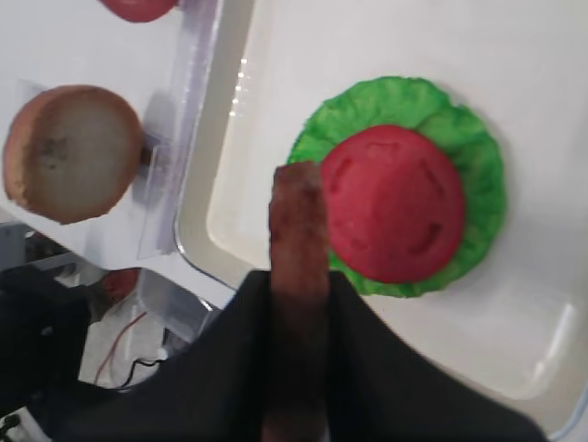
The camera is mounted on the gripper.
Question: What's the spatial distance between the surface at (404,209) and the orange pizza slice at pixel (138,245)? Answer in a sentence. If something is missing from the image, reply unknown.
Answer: unknown

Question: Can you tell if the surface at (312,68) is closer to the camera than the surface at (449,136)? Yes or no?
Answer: No

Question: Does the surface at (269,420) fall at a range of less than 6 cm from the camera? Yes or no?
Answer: No

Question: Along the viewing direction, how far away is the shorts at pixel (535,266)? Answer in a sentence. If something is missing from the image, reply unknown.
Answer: unknown

